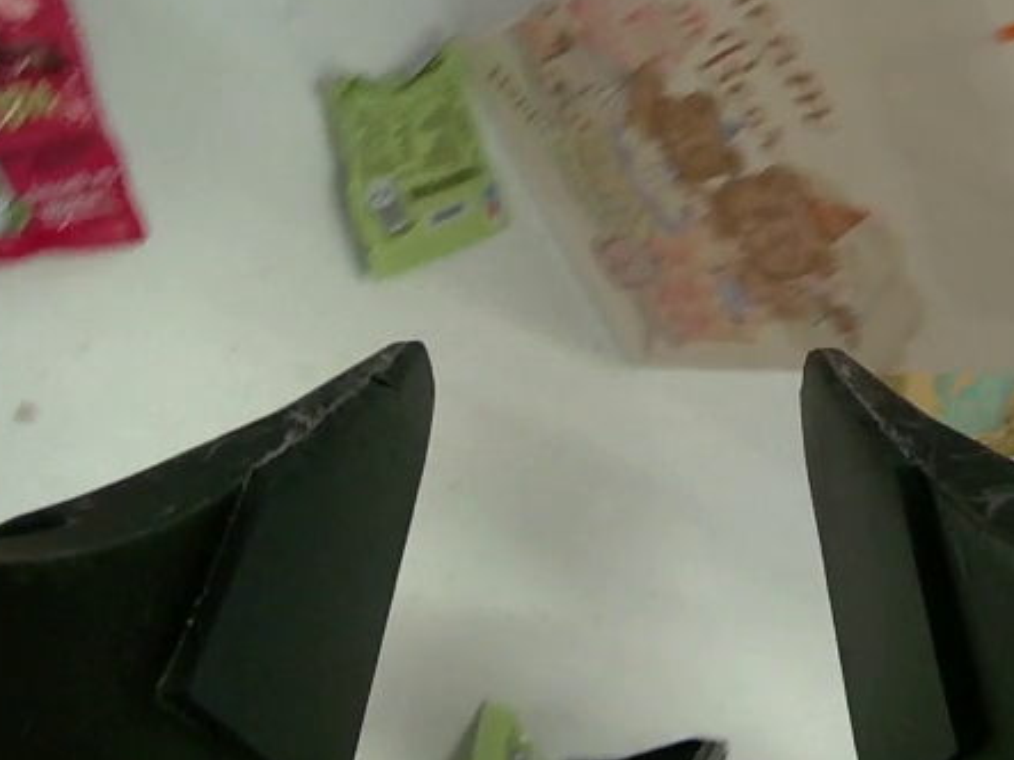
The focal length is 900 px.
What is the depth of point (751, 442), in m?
0.605
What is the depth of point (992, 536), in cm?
7.0
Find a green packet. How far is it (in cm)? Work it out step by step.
Position in the image: (420, 181)
Endpoints: (388, 75), (439, 256)
Size in the image = √((439 − 388)² + (256 − 75)²) = 188 px
Actual size ≈ 9.0 cm
Distance from the camera = focal length × actual size / size in the image = 900 × 9.0 / 188 = 43.1 cm
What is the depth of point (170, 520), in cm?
7.5
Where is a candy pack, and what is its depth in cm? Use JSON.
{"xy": [28, 175], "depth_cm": 32.4}
